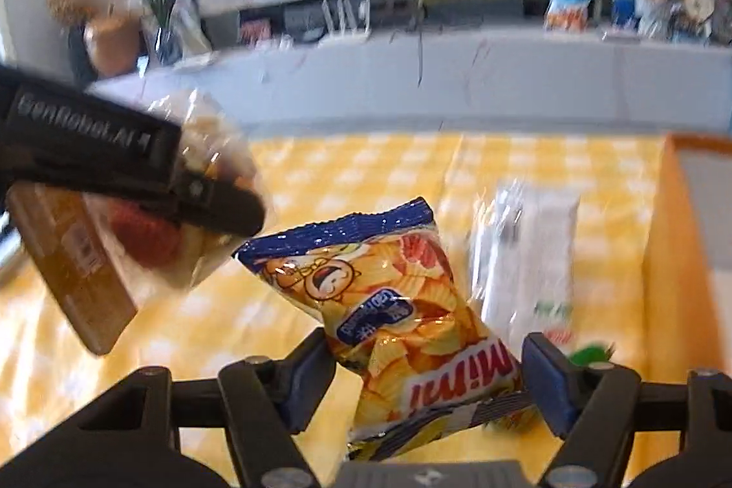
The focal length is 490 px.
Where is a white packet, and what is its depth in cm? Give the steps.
Pixel: (528, 242)
Edges: (466, 265), (571, 273)
Size in pixels = √((571 - 466)² + (273 - 265)²) = 105 px
Actual size ≈ 7.2 cm
Distance from the camera = focal length × actual size / size in pixels = 490 × 7.2 / 105 = 33.6 cm
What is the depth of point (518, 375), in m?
0.125
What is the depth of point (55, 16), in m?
2.024
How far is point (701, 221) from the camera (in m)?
0.343
